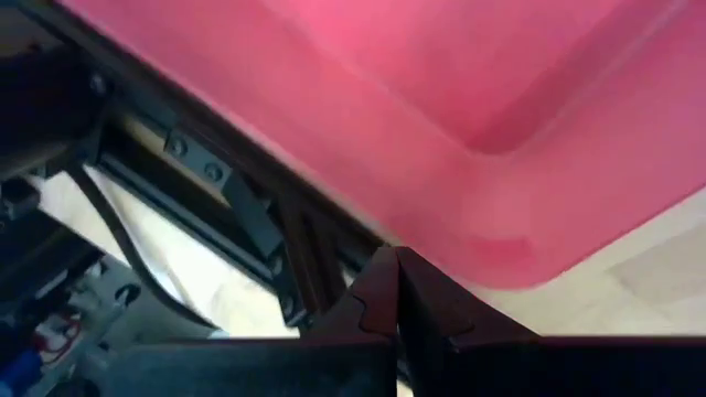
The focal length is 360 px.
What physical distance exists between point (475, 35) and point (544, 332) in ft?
0.572

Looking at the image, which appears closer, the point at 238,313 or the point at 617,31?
the point at 617,31

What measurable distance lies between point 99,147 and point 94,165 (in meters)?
0.017

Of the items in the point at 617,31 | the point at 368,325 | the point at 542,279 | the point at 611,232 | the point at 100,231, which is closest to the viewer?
the point at 368,325

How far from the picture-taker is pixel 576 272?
182mm

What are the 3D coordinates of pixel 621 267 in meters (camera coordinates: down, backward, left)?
(0.032, -0.173, -0.130)

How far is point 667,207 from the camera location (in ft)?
0.493

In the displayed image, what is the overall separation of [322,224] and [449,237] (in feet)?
0.224

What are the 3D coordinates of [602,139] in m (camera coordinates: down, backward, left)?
(-0.025, -0.142, -0.099)

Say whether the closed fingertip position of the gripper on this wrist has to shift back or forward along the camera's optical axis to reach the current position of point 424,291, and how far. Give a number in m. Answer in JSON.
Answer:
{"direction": "back", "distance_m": 0.036}

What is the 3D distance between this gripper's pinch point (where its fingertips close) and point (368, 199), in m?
0.084

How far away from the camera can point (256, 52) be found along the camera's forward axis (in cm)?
16.2

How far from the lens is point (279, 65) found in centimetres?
16.3

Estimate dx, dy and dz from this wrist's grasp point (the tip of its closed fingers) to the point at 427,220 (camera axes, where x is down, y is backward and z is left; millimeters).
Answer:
(-10, -79, -28)

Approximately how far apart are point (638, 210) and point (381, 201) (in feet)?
0.378

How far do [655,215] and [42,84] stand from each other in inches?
10.50

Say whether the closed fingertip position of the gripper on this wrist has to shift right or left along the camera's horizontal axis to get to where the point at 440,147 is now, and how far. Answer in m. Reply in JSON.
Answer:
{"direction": "right", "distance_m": 0.028}

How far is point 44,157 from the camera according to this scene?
0.574ft

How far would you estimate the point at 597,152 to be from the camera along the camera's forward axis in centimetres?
14.6

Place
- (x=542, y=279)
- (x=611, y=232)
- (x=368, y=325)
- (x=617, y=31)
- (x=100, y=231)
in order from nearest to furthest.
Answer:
(x=368, y=325) → (x=617, y=31) → (x=611, y=232) → (x=542, y=279) → (x=100, y=231)

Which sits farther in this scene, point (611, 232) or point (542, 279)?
point (542, 279)

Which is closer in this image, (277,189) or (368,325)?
(368,325)

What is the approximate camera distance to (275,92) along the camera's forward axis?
0.171 m

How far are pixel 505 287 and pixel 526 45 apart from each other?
0.128 m

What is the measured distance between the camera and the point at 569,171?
154mm

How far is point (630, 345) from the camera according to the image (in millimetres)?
34

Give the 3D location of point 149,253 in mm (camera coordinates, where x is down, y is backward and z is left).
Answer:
(41, -288, 167)
